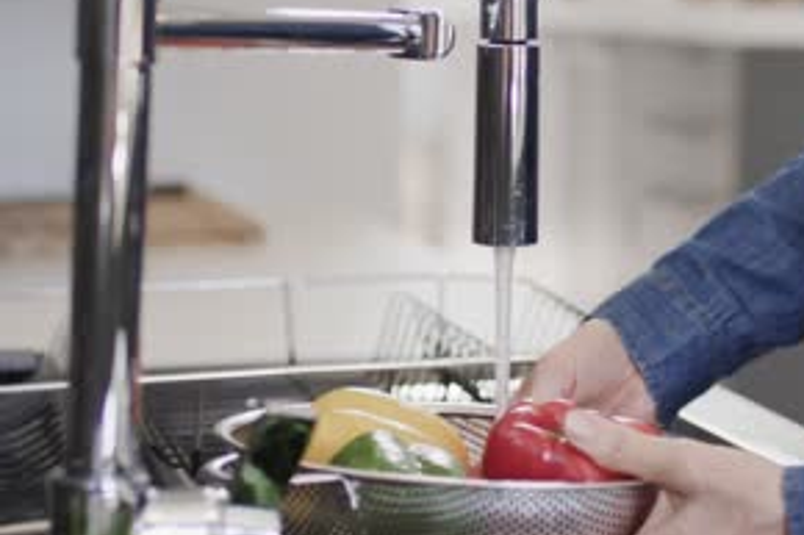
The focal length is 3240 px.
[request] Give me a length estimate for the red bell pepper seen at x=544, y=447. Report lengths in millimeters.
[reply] 90 millimeters
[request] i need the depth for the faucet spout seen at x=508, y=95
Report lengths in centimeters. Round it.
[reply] 176 centimeters
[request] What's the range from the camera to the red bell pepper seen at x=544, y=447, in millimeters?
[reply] 1678 millimeters
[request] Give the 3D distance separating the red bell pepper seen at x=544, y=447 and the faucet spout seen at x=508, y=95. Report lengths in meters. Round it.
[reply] 0.21 meters
